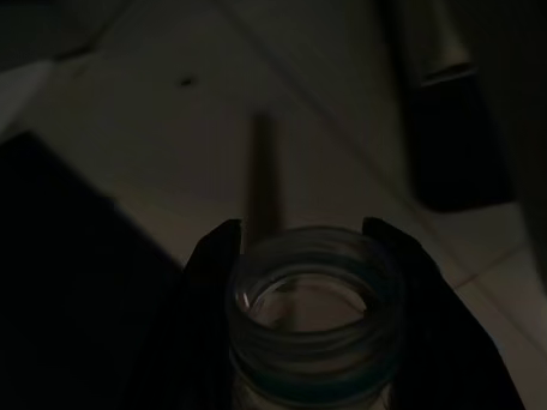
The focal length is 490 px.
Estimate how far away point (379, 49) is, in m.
0.581
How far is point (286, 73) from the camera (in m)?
0.602
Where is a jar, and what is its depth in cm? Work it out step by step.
Pixel: (322, 374)
Edge pixels: (230, 346), (400, 346)
Span in the image = 400 - 230 = 170 px
True span: about 2.5 cm
Distance from the camera = focal length * true span / span in the image = 490 * 2.5 / 170 = 7.2 cm
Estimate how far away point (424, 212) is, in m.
0.644
